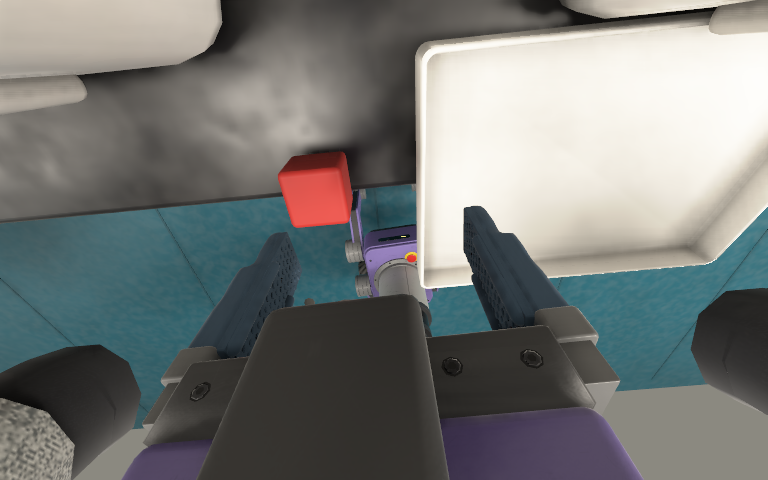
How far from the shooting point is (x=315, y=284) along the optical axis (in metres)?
1.566

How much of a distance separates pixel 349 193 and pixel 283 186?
6.0 centimetres

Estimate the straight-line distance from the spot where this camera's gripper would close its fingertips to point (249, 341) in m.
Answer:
0.080

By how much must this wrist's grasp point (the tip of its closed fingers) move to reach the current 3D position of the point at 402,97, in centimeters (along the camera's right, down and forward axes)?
(1.9, -12.1, 8.0)

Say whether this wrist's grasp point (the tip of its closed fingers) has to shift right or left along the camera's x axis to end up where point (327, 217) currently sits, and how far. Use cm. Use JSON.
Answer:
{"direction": "left", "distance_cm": 4.5}

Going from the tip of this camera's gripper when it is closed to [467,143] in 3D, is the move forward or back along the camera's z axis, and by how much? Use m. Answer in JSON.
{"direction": "forward", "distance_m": 0.094}

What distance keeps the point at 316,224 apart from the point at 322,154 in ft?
0.209

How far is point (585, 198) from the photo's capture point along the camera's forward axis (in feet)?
0.973

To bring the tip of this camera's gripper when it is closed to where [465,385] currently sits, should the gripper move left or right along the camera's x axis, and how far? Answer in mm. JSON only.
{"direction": "right", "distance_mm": 21}

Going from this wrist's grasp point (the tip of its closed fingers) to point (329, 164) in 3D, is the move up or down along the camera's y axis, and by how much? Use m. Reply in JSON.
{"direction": "up", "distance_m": 0.061}

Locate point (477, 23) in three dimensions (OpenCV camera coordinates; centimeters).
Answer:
(7.1, -16.3, 21.2)

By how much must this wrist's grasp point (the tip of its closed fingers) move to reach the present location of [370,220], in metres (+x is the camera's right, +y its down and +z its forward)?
(-0.061, -0.094, 1.196)

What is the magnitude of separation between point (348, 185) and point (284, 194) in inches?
2.27

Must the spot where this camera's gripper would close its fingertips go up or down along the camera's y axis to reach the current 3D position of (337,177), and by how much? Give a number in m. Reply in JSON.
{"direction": "up", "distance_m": 0.050}

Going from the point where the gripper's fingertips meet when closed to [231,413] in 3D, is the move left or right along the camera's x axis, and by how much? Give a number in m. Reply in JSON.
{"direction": "left", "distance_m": 0.018}

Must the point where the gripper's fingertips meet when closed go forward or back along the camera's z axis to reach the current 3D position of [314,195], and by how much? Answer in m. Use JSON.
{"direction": "forward", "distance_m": 0.073}

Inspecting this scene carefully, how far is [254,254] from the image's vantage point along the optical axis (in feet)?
4.730

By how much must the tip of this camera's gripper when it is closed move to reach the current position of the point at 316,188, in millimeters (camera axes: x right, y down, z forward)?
(-51, -42, 70)

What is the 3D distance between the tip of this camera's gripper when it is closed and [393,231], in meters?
0.873

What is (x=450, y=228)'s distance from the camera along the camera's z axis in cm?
31.5
